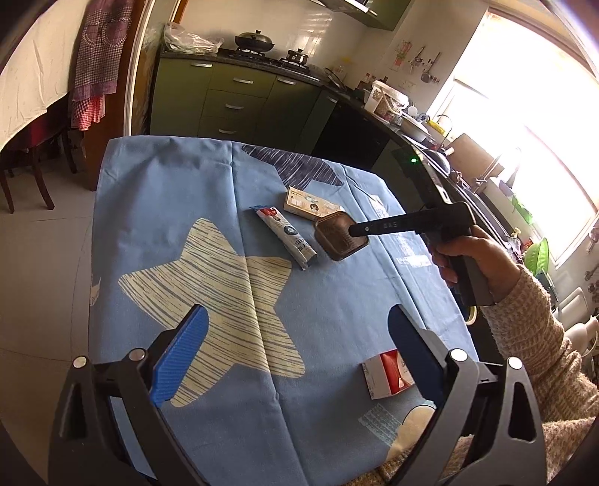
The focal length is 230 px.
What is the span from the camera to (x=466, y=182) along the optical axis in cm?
110.4

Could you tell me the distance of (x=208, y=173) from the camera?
0.364 m

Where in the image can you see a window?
[531, 123]

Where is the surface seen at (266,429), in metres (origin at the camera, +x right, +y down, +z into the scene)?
(-0.029, 0.173, 0.164)

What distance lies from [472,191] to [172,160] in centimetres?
143.4

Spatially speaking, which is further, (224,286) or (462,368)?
(224,286)

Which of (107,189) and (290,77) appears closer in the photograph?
(107,189)

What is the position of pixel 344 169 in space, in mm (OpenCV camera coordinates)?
(115, -185, 531)

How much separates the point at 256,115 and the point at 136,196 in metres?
1.638

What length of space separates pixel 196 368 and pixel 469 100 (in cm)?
203.9

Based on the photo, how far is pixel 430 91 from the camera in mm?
1261

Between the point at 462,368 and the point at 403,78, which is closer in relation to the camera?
the point at 462,368

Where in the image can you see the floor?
(41,254)

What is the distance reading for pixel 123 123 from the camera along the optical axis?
30.87 inches

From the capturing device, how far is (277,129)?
177.2 cm

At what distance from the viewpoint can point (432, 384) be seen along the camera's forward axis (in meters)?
0.064

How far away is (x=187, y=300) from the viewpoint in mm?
221

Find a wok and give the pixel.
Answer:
(254,39)

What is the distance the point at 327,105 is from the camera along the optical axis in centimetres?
152.5

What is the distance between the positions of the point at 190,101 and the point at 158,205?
154.0cm
